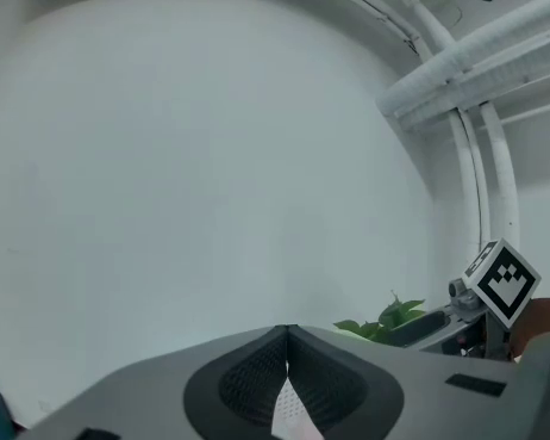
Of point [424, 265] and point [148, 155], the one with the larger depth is point [424, 265].
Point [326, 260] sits 63.4 cm from the camera.
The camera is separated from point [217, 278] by 50.7 cm.
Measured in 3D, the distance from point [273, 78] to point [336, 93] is 32.4 cm.
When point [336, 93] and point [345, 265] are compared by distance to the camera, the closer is point [345, 265].
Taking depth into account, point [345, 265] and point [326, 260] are 9.6 cm apart.
